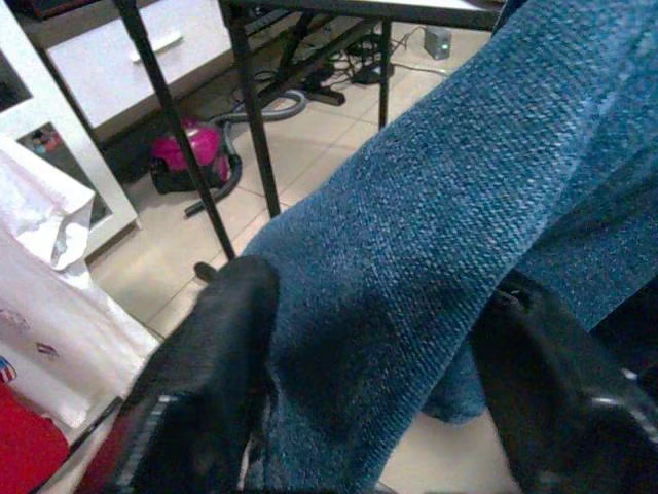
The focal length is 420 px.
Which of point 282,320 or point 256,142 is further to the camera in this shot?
point 256,142

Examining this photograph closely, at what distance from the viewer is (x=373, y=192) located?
8.8cm

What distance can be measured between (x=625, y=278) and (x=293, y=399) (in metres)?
0.090

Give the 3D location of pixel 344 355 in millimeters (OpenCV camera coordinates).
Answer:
(2, 22, 87)

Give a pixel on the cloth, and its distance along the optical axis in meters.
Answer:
(411, 268), 0.078 meters

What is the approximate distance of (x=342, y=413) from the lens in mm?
87

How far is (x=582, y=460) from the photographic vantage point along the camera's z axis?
61mm

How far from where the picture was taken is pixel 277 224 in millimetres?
113

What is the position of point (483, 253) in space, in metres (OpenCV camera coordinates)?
(0.025, 0.001, 0.072)

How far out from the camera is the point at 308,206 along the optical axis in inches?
4.07

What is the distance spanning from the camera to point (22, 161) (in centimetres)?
43.4

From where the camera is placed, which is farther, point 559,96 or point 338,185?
point 338,185

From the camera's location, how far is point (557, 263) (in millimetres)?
106

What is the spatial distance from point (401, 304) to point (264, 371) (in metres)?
0.031

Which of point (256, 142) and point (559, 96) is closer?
point (559, 96)

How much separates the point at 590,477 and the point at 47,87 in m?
1.146

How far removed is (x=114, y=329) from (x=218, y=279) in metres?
0.629

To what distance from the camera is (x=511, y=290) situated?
74 mm
